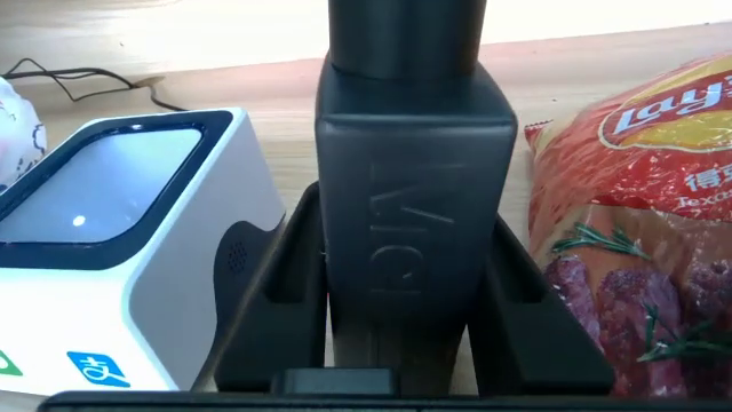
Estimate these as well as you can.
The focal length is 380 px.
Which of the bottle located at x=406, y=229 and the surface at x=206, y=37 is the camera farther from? Probably the surface at x=206, y=37.
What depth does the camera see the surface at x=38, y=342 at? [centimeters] The surface at x=38, y=342 sits about 12.1 cm away.
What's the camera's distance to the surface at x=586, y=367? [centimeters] That's 6.5 cm.
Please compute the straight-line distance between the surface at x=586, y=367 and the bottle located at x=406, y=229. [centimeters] Best guess: 4.0 cm.
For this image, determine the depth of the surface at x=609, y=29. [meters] Depth: 0.381 m.
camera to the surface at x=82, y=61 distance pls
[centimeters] Estimated at 54.1 cm.
